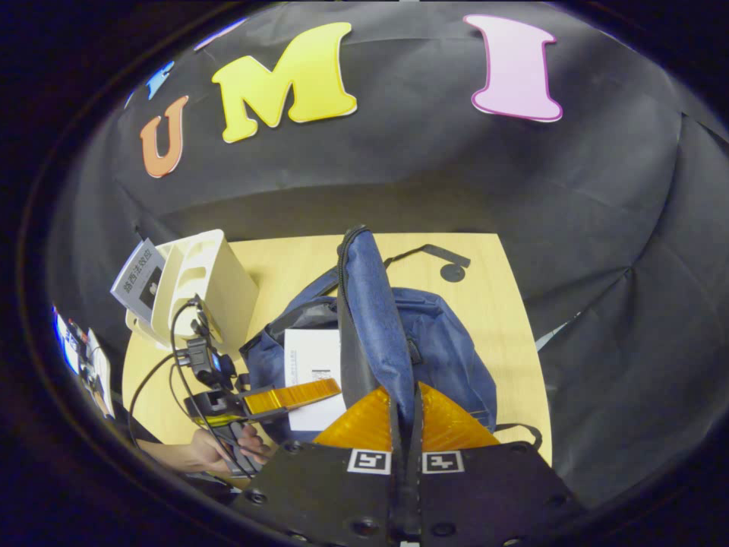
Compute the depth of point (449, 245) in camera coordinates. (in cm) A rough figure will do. Roughly 62 cm
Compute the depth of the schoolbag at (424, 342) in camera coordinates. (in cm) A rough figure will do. Roughly 39 cm
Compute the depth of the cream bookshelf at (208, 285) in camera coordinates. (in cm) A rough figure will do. Roughly 41 cm
